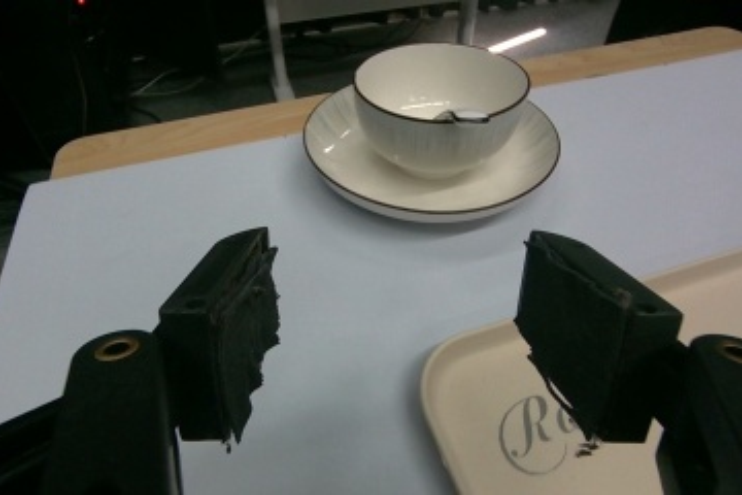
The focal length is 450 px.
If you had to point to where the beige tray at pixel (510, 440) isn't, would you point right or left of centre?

Left

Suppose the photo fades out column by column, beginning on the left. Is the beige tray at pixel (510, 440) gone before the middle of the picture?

No

